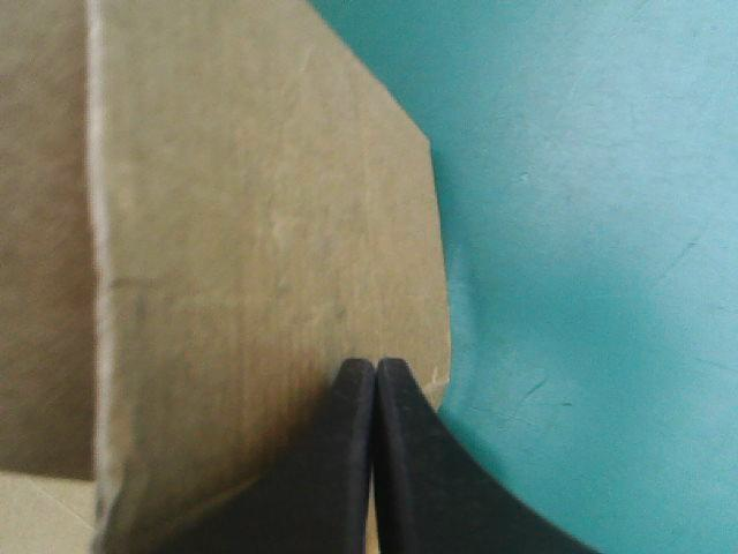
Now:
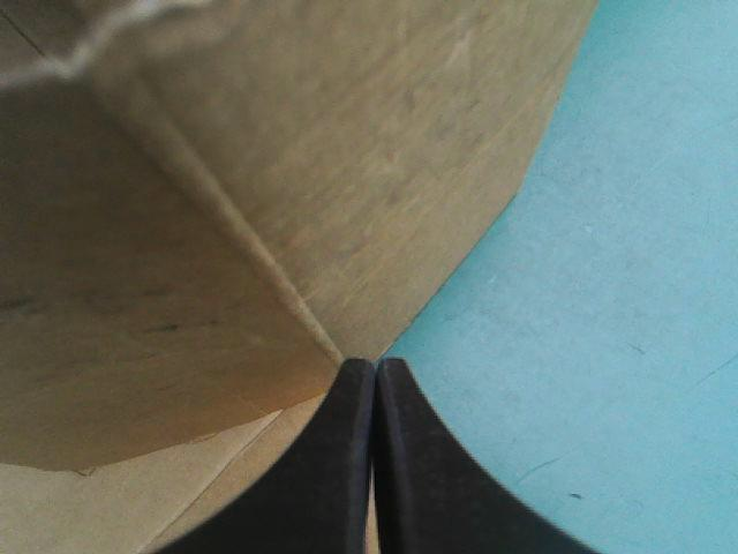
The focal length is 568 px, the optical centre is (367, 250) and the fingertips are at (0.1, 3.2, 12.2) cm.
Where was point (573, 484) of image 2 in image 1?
[564, 395]
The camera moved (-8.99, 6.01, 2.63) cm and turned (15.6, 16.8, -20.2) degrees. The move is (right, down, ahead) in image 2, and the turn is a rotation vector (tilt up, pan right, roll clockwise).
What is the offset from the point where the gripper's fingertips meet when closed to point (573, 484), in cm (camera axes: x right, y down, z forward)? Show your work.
Same point in image 1: (564, 395)
Lens distortion: small
Without the rotation = (564, 395) rotated by (-15.6, -16.8, 20.2) degrees = (311, 600)
Parallax in x = 311 − 573 = -262 px
Pixels from centre = 311 − 367 = -56 px
Depth = (focal length × move right − pixels from centre × move ahead) / parallax = (568 × (-8.99) − (-56) × 2.63) / (-262) = (-5106.32 − (-147.28)) / (-262) = -4959.04 / (-262) = 18.9 cm
Right of the camera = (x − centre x) × depth / focal length = (573 − 367) × 18.9 / 568 = 6.9 cm
Down from the camera = (y − centre y) × depth / focal length = (484 − 250) × 18.9 / 568 = 7.8 cm
From the fingertips = (right, down, depth) − fingertips = (6.9, 7.8, 18.9) − (0.1, 3.2, 12.2) = (6.8, 4.6, 6.7) cm
Is that point where the fingertips would close? no
